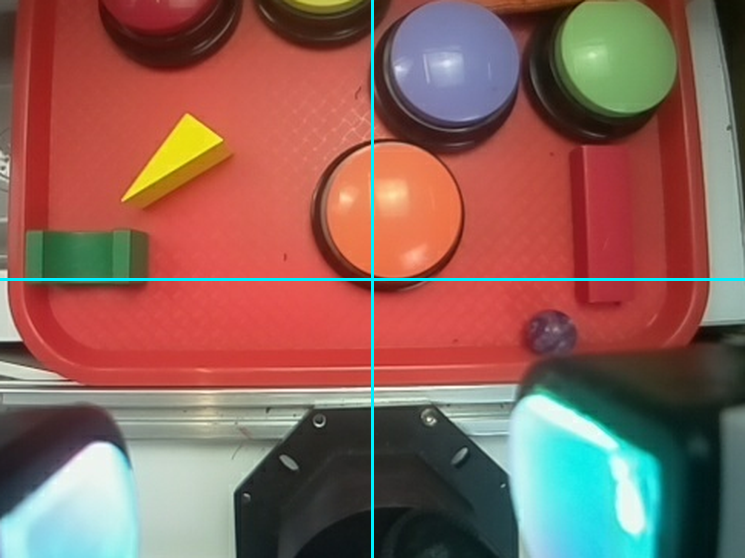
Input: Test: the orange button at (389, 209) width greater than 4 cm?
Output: Yes
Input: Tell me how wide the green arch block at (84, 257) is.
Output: 2.9 cm
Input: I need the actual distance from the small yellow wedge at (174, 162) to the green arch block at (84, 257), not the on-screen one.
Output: 7.3 cm
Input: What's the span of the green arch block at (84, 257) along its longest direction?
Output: 6.6 cm
